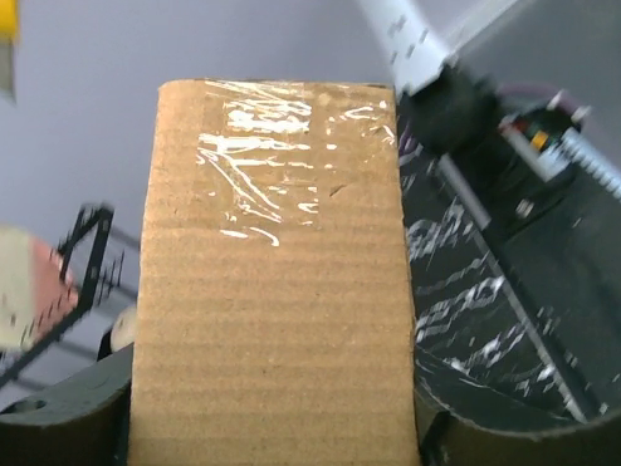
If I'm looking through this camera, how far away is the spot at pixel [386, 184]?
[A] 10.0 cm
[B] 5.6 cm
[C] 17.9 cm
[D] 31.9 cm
A

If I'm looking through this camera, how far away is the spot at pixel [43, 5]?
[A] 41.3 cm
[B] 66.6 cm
B

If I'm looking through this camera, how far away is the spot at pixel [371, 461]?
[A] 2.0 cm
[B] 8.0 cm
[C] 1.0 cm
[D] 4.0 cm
B

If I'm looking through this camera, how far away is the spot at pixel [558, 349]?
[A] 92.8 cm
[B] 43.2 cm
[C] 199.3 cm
B

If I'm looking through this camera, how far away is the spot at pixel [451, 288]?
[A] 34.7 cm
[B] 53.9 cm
B

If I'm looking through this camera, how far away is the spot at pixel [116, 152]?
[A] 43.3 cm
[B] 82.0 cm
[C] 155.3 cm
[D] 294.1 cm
B

